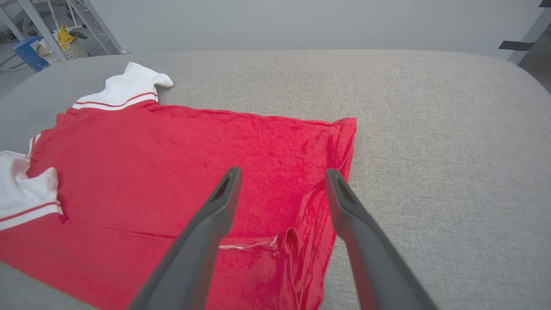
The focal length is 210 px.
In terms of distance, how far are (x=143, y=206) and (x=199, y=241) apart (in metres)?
0.20

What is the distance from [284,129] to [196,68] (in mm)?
234

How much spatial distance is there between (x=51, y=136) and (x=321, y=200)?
41.4cm

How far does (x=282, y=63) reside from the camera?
14.11 inches

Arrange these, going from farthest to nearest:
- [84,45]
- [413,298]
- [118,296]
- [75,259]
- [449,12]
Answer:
[84,45]
[449,12]
[75,259]
[118,296]
[413,298]

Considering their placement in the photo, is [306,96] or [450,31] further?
[450,31]

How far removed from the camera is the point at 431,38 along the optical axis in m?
0.49

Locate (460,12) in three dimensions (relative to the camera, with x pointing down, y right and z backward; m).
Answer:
(-0.307, 0.403, -0.432)

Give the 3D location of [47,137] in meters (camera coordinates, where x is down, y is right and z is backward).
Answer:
(-0.026, -0.354, -0.315)

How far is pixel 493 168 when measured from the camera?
0.672ft

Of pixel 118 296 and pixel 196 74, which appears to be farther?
pixel 196 74

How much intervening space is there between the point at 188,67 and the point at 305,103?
9.46 inches

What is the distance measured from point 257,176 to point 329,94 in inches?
6.14

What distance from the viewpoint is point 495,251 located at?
0.16 meters

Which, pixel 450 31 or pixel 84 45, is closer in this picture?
pixel 450 31

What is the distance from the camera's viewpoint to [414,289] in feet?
0.18

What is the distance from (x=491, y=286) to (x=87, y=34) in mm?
2087

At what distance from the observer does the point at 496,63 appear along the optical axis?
31.7 centimetres

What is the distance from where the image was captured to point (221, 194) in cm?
9.0

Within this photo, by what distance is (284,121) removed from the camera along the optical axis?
0.26m

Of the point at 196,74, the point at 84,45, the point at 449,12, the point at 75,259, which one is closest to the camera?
the point at 75,259

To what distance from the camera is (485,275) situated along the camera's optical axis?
0.16m

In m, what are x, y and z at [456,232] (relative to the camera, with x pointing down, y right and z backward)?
(0.068, 0.157, -0.176)
